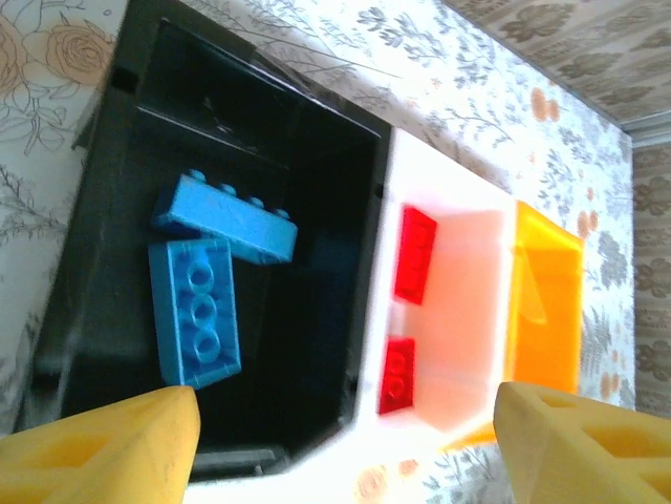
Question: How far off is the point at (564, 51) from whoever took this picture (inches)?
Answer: Looks like 19.0 in.

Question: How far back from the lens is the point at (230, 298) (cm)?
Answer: Looks like 19.4 cm.

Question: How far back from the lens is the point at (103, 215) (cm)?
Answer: It's 12.0 cm away.

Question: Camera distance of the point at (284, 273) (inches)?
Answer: 8.9 in.

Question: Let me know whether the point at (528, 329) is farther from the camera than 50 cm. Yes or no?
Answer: No

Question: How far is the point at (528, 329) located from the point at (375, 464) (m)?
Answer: It's about 0.174 m.

